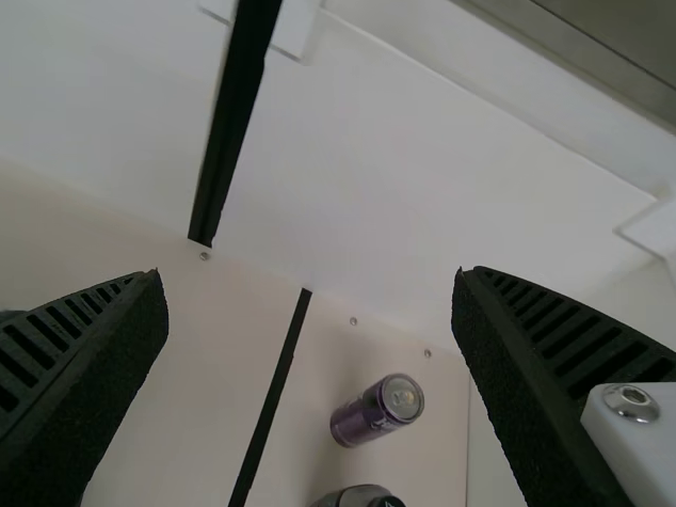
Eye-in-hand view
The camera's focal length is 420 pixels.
Please report the distance between the lens and the spot at (615,258). Report lengths in mm.

about 495 mm

camera to the spot at (659,17) distance pls
Report lengths in mm.

about 448 mm

Give me the depth of the spot at (182,302). Report lengths in mm.

about 588 mm

what depth is the spot at (204,206) at
Report lengths in mm.

about 585 mm

Need depth of the spot at (198,188) from the camera. Report lengths in mm.

about 561 mm

